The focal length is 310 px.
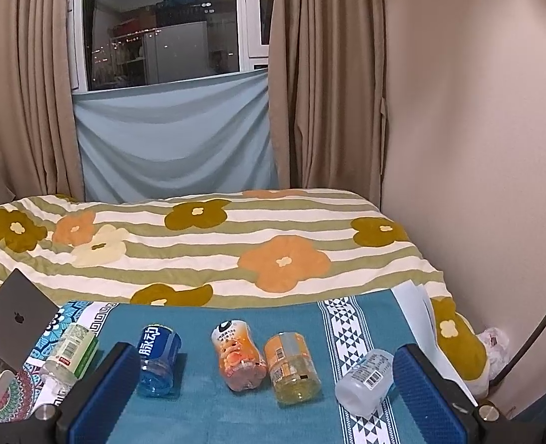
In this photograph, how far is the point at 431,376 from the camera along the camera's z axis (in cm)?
8.0

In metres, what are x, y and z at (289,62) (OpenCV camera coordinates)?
(0.083, -0.768, 1.338)

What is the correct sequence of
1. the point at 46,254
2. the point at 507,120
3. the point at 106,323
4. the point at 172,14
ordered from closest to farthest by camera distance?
1. the point at 106,323
2. the point at 507,120
3. the point at 46,254
4. the point at 172,14

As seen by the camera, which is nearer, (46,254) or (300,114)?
(46,254)

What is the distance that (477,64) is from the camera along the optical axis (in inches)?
28.41

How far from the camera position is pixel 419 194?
3.873 ft

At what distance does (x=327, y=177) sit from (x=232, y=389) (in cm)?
137.6

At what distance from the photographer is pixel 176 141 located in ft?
5.126

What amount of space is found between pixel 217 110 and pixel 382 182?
0.927 metres

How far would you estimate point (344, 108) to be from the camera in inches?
57.45

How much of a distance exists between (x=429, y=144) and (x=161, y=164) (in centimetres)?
132.5

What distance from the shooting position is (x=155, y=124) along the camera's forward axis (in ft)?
4.920

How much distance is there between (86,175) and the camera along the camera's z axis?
1.540 meters

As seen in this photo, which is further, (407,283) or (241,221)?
(241,221)

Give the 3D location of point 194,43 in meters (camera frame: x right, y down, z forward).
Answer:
(-0.397, -0.960, 1.398)

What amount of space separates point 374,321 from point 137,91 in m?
1.537

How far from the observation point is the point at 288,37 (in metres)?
1.273

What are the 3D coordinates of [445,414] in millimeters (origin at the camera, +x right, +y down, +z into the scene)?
(50, 52, 64)

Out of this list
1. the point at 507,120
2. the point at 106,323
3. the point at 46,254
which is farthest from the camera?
the point at 46,254

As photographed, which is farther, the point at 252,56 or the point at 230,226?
the point at 252,56

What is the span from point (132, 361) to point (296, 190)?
1.369 m

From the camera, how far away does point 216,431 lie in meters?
0.307

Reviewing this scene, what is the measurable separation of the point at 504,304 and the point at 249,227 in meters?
0.905
